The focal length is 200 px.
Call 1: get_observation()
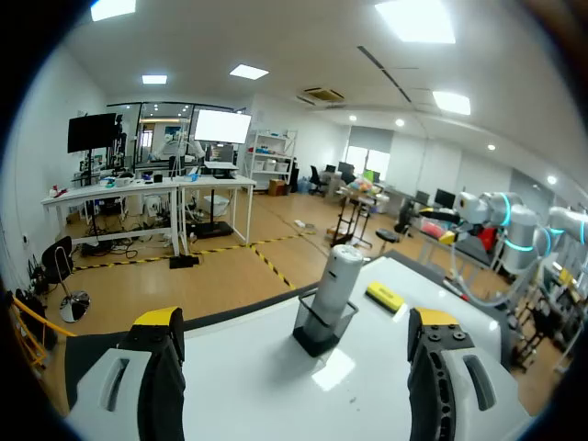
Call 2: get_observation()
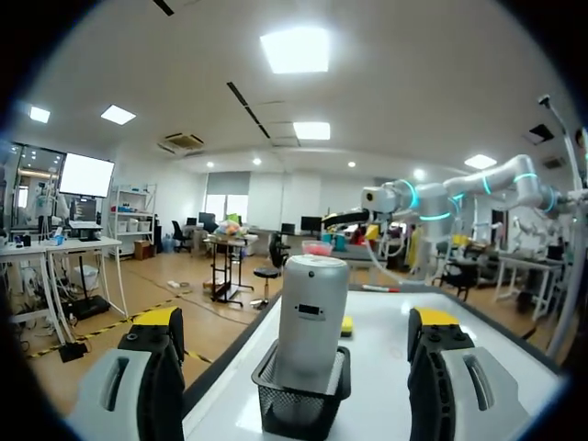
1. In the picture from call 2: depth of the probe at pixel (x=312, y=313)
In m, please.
0.12 m.
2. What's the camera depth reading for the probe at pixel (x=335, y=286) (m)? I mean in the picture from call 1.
0.26 m.
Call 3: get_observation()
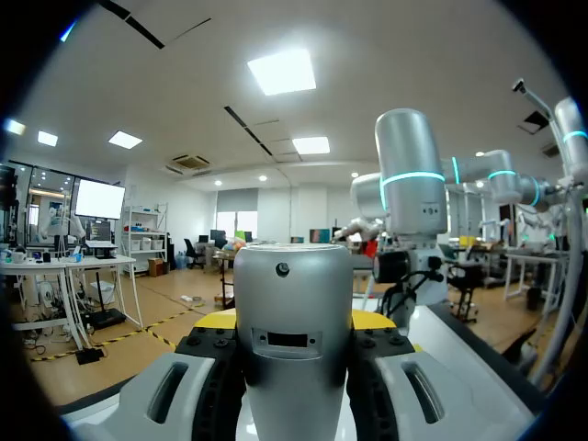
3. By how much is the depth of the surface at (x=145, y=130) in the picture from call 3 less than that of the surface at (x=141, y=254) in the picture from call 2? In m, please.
0.97 m.
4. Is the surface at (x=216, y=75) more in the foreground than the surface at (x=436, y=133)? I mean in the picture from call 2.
Yes.
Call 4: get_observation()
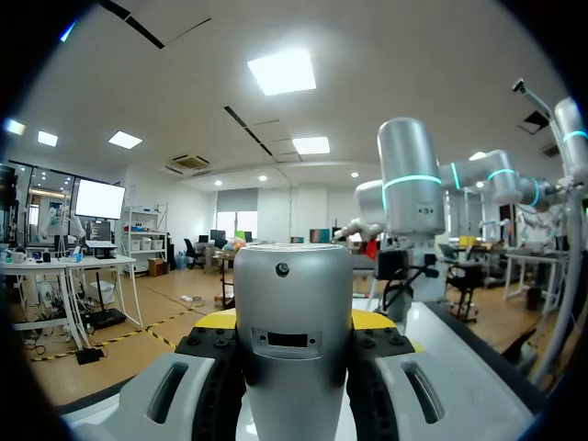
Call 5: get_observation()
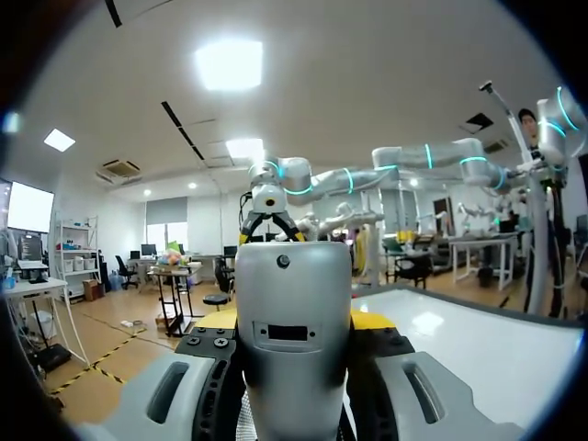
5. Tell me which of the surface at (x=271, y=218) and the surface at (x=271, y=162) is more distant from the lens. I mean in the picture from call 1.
The surface at (x=271, y=162).
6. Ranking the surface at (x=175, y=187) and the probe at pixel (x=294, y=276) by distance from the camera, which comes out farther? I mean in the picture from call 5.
The surface at (x=175, y=187).
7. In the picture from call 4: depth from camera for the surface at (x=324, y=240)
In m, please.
4.85 m.
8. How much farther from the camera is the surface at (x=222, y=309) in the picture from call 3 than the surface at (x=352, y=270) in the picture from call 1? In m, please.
2.10 m.
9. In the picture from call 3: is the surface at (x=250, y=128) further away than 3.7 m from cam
No.
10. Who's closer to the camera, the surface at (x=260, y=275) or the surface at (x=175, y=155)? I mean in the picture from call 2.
The surface at (x=260, y=275).
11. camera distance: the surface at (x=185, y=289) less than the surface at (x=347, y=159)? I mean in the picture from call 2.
Yes.
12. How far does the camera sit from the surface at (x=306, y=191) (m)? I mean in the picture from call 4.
5.43 m.
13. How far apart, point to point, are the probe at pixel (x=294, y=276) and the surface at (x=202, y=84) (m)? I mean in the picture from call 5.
2.27 m.
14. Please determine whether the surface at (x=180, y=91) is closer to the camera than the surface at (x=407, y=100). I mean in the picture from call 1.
No.
